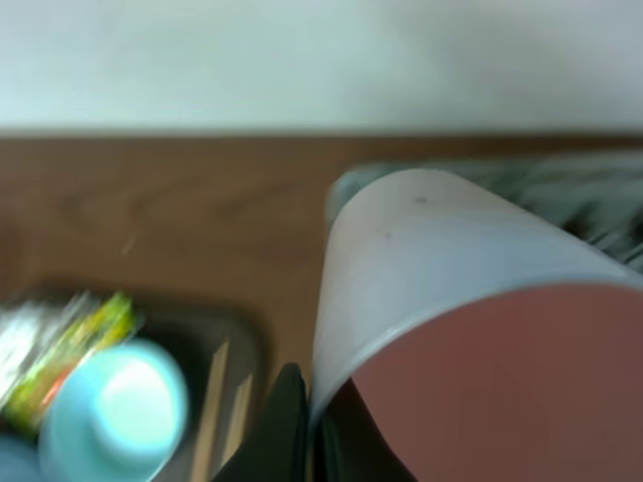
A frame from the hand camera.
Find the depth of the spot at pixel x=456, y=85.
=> The camera is 42.6 cm from the spot at pixel x=456, y=85.
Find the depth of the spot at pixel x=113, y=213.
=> The camera is 49.2 cm from the spot at pixel x=113, y=213.
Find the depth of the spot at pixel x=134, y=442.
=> The camera is 39.2 cm from the spot at pixel x=134, y=442.
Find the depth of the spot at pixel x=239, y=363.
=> The camera is 41.5 cm from the spot at pixel x=239, y=363.
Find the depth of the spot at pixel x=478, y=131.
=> The camera is 49.2 cm from the spot at pixel x=478, y=131.
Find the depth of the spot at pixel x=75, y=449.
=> The camera is 36.7 cm from the spot at pixel x=75, y=449.
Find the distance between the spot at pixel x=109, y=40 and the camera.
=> 39.9 cm, roughly.
